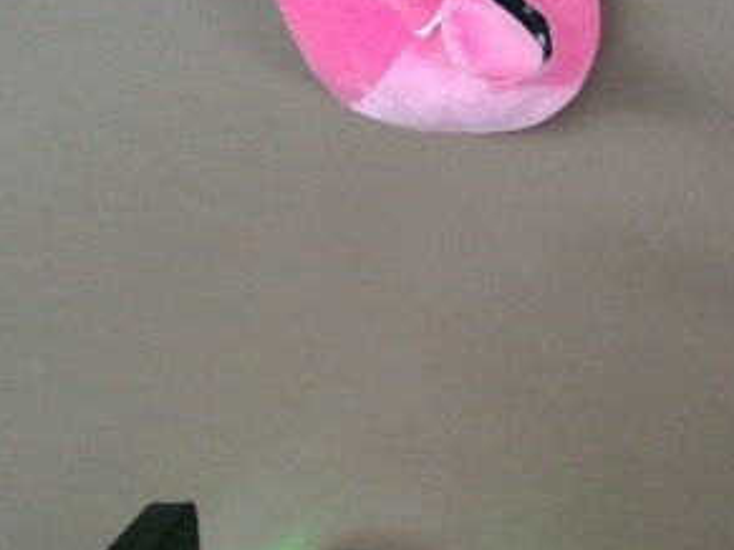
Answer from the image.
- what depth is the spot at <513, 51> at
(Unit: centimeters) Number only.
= 39.7
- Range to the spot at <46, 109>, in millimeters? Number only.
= 660
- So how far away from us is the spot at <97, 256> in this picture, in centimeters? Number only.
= 69.2
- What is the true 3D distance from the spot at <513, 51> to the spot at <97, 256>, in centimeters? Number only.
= 38.5
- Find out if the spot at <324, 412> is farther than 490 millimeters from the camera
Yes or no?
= Yes.
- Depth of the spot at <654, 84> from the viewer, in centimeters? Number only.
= 55.1
